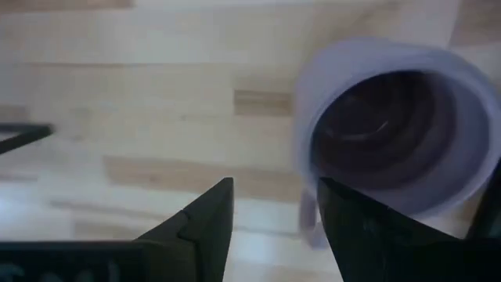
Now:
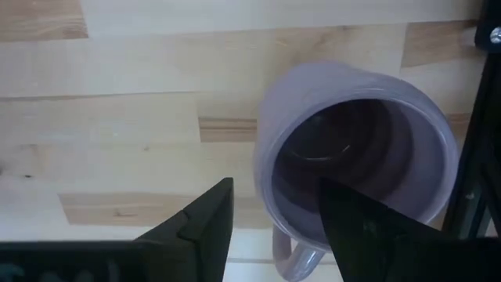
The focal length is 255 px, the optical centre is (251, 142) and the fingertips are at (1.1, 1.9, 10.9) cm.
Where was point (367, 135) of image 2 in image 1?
[406, 114]
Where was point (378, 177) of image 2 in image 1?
[414, 156]
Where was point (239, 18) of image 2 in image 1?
out of view
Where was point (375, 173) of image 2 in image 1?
[411, 152]
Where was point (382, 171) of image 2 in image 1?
[418, 151]
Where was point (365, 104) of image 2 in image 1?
[406, 77]
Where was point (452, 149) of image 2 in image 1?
[498, 126]
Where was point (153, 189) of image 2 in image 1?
[188, 158]
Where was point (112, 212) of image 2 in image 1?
[149, 177]
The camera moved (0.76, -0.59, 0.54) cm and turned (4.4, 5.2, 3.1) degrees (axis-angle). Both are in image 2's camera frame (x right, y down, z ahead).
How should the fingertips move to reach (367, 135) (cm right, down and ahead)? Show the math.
In image 1: (406, 114)
Lens distortion: small
Corrected for the turn = (406, 114) rotated by (-4.4, -5.2, -3.1) degrees = (374, 127)
Parallax in y = 127 - 135 = -8 px, too small to triangulate
Depth by eye ≈ 18.1 cm
Right of the camera = (x - centre x) · depth / focal length = (367 - 251) · 18.1 / 255 = 8.2 cm
Down from the camera = (y - centre y) · depth / focal length = (135 - 142) · 18.1 / 255 = -0.5 cm
Offset = (right, down, depth) - fingertips = (8.2, -0.5, 18.1) - (1.1, 1.9, 10.9) = (7.1, -2.4, 7.2) cm
Between the fingers? no
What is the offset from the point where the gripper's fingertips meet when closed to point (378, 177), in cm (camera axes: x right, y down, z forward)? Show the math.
In image 1: (414, 156)
Lens distortion: small, but the parallax is too slight for a reliable depth
Depth by eye ≈ 15.1 cm
Right of the camera = (x - centre x) · depth / focal length = (378 - 251) · 15.1 / 255 = 7.5 cm
Down from the camera = (y - centre y) · depth / focal length = (177 - 142) · 15.1 / 255 = 2.1 cm
Offset = (right, down, depth) - fingertips = (7.5, 2.1, 15.1) - (1.1, 1.9, 10.9) = (6.4, 0.2, 4.2) cm
Between the fingers? no
